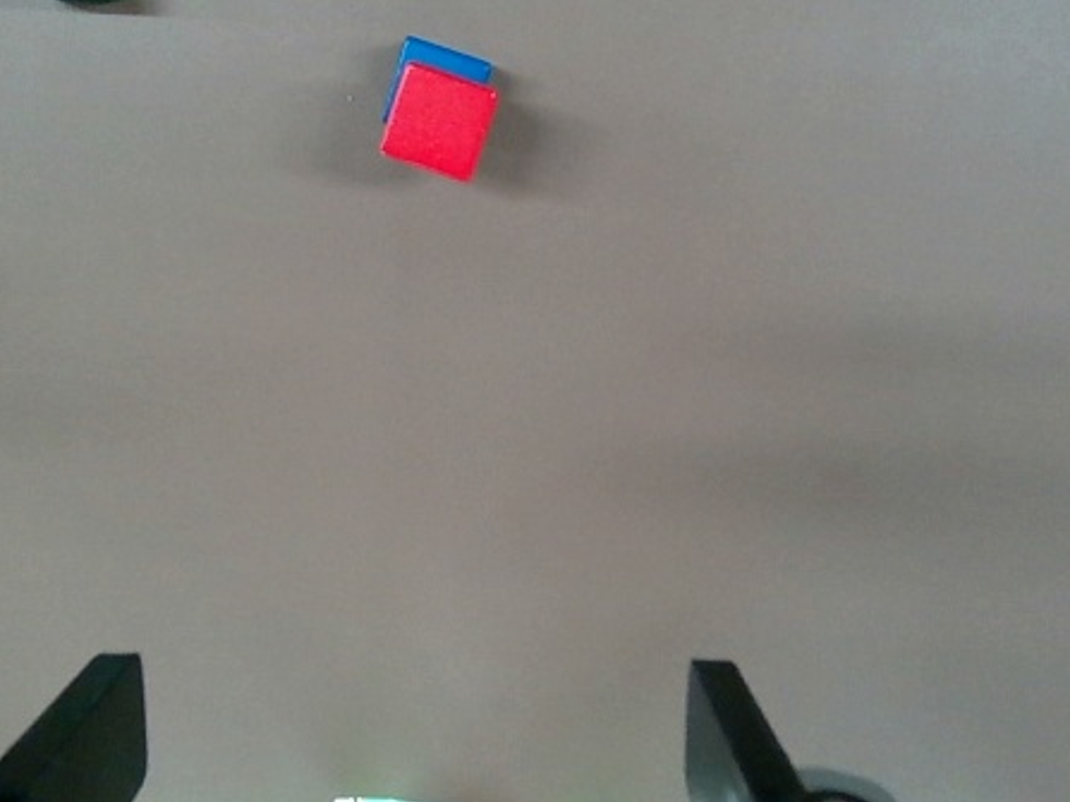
The span of the red block from edge to edge is 4.9 cm.
